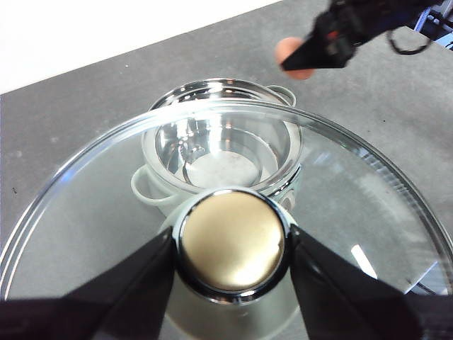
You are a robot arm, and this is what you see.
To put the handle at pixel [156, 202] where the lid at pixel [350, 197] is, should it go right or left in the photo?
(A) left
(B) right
B
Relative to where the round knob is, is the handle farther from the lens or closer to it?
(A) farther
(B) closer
A
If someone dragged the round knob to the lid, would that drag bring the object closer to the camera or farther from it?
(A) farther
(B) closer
A
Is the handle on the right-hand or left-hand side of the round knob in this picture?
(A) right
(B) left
B
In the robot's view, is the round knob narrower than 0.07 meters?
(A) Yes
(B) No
A
